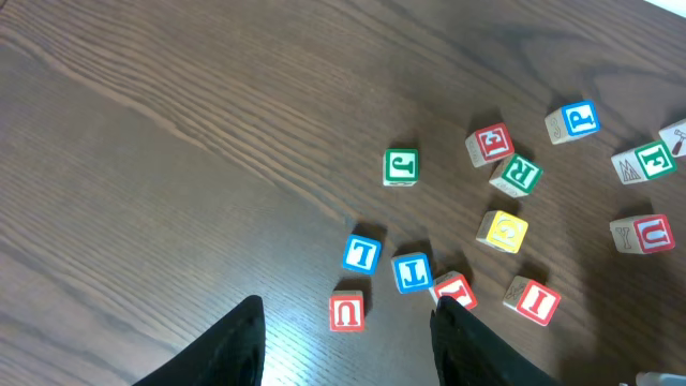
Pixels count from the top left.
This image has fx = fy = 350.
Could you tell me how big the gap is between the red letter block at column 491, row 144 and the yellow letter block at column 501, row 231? 1.7 inches.
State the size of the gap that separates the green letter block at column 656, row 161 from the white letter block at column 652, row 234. 1.3 inches.
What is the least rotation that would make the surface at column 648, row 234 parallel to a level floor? 2°.
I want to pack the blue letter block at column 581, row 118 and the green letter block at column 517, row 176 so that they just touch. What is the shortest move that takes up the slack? 1.7 inches.
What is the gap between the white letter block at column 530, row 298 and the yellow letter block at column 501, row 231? 1.0 inches.
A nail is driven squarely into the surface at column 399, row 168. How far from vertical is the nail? 1°.
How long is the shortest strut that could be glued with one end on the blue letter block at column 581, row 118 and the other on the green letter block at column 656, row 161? 1.5 inches.
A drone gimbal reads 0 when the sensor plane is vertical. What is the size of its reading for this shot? 83°.
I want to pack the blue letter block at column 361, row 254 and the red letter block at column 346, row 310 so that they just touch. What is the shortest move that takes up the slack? 0.7 inches.
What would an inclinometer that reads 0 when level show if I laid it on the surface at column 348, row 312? 1°.
